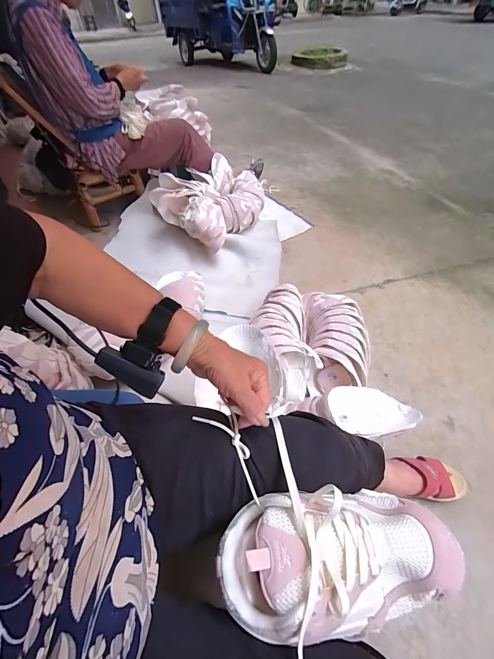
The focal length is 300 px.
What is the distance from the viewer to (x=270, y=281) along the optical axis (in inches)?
43.62

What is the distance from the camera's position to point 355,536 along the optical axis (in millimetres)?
286

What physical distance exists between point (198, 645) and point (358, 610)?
0.143 meters

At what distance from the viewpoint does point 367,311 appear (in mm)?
1047

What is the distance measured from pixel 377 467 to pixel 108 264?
0.487 metres

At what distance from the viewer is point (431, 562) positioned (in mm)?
273

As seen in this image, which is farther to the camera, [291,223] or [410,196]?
[410,196]

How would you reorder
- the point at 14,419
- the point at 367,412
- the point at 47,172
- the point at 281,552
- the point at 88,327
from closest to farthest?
the point at 14,419 < the point at 281,552 < the point at 367,412 < the point at 88,327 < the point at 47,172

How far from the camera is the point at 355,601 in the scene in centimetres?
26.3

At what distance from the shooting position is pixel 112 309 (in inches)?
11.95

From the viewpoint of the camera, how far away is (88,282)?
29.6cm

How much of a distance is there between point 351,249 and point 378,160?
41.18 inches

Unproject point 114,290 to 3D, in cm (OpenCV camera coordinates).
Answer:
(-13.3, -3.9, 30.3)

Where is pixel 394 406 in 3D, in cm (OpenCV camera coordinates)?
(31.8, 16.7, 65.4)

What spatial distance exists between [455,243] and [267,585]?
4.841 feet

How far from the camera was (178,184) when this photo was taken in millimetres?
1234

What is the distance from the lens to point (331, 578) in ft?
0.861

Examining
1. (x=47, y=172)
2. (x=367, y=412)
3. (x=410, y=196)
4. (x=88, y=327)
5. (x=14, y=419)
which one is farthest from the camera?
(x=410, y=196)

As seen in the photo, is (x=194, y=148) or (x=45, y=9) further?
(x=194, y=148)

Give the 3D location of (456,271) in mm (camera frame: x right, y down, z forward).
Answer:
(825, -227, 1191)

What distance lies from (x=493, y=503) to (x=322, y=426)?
58.0 centimetres

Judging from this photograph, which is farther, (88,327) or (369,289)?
(369,289)

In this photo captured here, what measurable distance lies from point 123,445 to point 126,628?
14.2 cm
